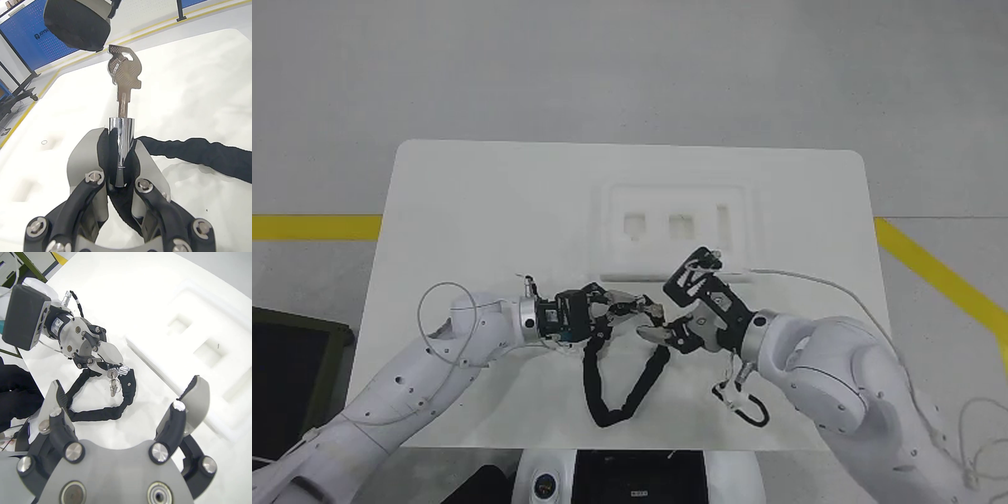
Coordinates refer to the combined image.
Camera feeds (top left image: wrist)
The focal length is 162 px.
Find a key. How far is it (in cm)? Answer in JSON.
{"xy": [126, 74], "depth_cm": 10.9}
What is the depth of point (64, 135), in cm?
28.1
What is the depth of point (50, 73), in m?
3.216
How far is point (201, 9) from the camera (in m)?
2.344
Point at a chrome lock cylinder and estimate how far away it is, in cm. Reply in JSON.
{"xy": [122, 158], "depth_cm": 11.1}
